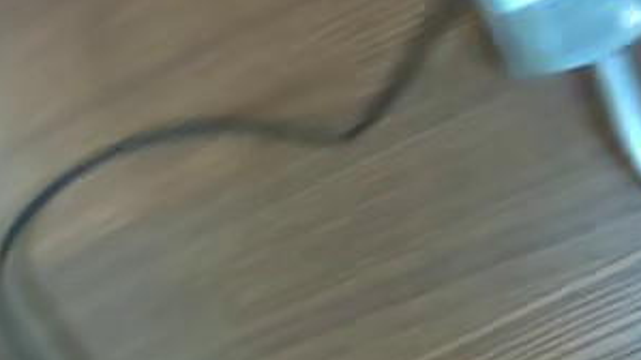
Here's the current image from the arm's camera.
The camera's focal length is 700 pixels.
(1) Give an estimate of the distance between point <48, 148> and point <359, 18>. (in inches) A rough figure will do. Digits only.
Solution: 6
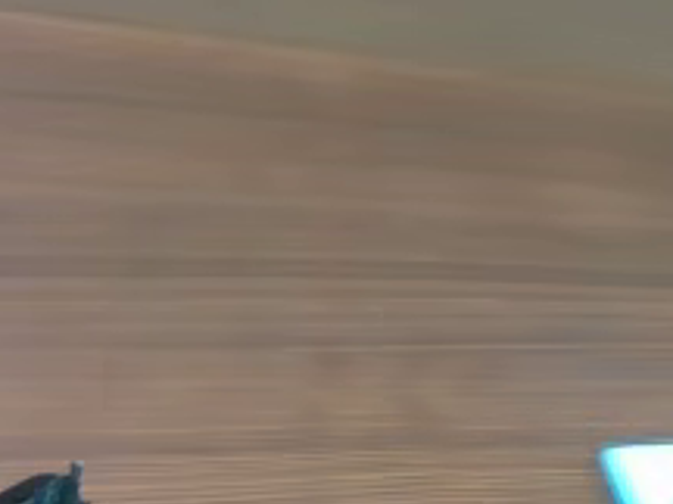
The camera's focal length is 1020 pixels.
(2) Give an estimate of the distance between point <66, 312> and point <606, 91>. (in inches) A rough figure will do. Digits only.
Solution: 15
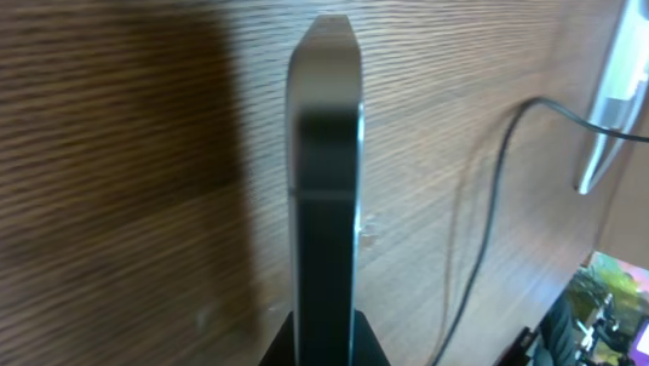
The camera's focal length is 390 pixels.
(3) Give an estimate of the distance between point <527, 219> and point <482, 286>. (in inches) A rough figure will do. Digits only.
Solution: 3
